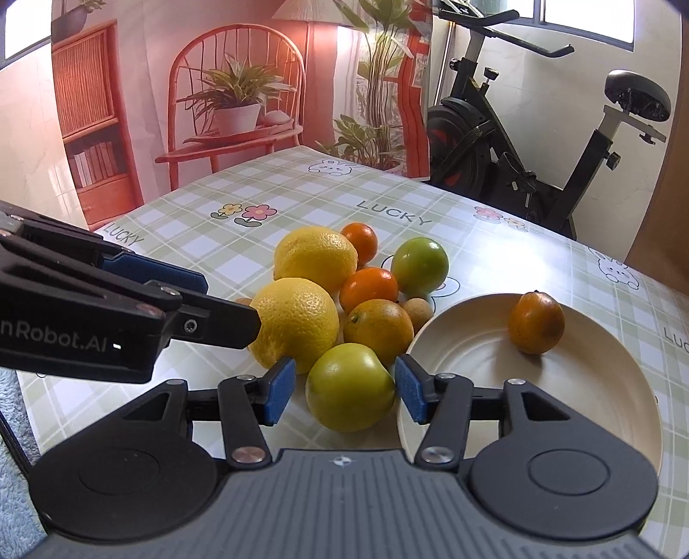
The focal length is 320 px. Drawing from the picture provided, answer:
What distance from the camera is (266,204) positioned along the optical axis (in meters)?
0.387

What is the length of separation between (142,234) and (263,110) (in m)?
0.654

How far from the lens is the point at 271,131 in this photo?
87.3 centimetres

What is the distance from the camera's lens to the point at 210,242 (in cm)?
31.7

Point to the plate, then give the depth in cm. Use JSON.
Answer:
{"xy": [495, 366], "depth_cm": 19.7}

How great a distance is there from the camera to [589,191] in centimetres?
92.0

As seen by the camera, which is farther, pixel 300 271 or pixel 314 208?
pixel 314 208

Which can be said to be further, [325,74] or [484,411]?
[325,74]

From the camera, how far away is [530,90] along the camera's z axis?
0.969m

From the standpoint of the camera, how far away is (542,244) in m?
0.340

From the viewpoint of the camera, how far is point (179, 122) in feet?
2.293

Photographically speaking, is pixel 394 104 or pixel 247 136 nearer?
pixel 247 136

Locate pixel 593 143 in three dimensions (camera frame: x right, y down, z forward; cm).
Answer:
(69.4, -38.8, 61.9)

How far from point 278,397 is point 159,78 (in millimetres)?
872

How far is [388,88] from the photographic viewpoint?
3.256 ft

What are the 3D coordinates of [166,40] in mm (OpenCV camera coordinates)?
(-442, -616, 544)

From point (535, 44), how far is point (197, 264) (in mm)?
1361

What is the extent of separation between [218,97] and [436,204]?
0.679 metres

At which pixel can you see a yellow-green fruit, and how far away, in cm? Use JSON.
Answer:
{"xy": [350, 387], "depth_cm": 14.5}
